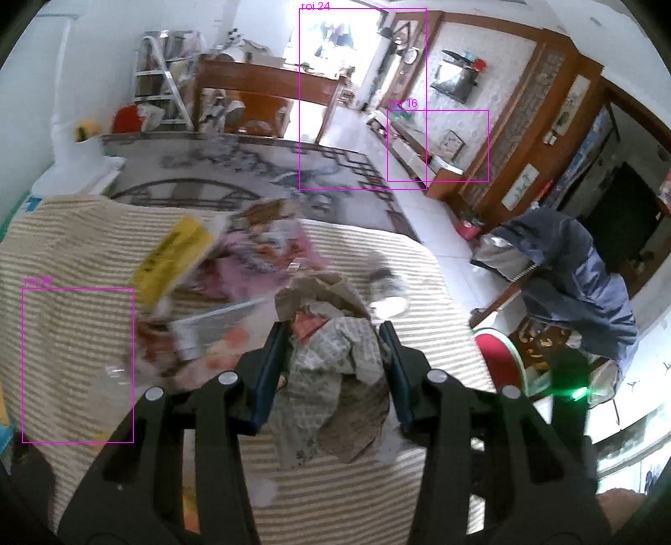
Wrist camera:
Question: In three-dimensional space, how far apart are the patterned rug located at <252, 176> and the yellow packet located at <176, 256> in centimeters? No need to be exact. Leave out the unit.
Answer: 29

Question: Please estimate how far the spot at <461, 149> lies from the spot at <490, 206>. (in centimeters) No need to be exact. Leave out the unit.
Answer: 78

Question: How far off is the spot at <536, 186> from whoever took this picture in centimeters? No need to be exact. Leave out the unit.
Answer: 162

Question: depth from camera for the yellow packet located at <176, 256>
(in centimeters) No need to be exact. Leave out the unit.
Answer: 24

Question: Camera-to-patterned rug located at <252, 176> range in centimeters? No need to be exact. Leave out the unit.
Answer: 47

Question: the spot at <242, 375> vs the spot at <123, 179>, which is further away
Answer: spot at <123, 179>

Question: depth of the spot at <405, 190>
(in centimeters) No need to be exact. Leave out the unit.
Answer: 244

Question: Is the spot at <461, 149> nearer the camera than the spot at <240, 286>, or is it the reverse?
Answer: spot at <240, 286>

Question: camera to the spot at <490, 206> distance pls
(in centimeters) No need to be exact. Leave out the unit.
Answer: 213

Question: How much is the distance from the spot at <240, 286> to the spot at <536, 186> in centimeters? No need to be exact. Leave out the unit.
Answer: 237

